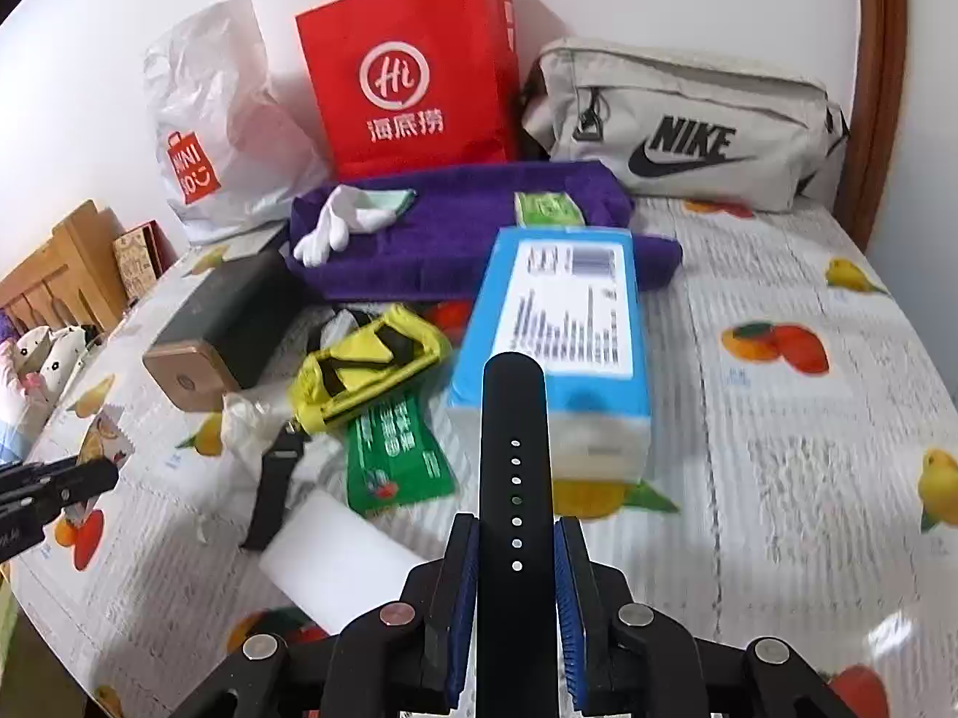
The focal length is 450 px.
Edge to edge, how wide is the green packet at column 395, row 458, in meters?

0.054 meters

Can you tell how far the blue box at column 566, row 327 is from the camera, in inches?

8.4 inches

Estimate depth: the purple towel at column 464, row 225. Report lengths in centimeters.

40.8 centimeters

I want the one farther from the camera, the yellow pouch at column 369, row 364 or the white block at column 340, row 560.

The yellow pouch

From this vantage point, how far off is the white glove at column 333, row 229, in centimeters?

37.0 centimeters

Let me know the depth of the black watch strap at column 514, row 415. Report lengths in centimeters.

13.8 centimeters

